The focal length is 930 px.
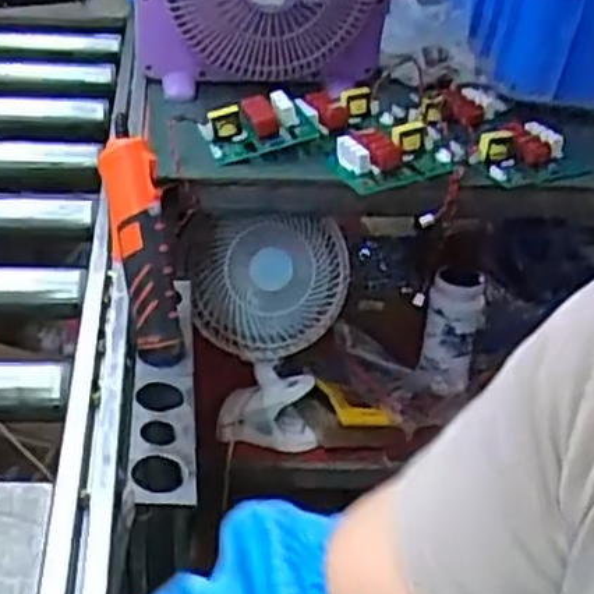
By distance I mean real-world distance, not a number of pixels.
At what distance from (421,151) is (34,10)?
76.7cm

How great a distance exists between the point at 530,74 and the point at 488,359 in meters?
0.452

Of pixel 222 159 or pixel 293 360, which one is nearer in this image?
pixel 222 159

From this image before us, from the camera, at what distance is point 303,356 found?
1230 millimetres

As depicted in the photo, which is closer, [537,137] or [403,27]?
[537,137]

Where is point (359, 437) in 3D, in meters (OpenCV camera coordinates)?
(0.078, 0.179, 1.206)

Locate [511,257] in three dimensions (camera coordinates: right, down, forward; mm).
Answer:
(342, -65, 1525)

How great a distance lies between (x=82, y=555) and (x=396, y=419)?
651 mm

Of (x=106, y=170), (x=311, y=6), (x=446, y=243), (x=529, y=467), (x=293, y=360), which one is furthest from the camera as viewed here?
(x=446, y=243)

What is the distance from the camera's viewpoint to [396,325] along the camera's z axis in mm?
1444

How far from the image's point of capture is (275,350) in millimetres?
1156

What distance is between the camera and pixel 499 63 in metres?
1.175

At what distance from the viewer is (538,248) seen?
60.53 inches

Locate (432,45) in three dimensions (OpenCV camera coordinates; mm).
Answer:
(183, -341, 1267)

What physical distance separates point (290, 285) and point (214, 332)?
0.372 feet

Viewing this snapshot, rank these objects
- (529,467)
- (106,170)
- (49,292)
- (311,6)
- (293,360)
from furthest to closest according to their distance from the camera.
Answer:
(293,360)
(311,6)
(49,292)
(106,170)
(529,467)

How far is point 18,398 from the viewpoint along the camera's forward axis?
2.415 feet

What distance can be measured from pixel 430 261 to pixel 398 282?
0.067 meters

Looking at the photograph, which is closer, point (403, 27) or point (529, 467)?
point (529, 467)

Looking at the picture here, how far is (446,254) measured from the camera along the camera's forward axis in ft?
4.830

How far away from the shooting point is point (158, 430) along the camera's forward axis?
712 mm

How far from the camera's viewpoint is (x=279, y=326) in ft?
3.736

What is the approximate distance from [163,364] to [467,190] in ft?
1.349
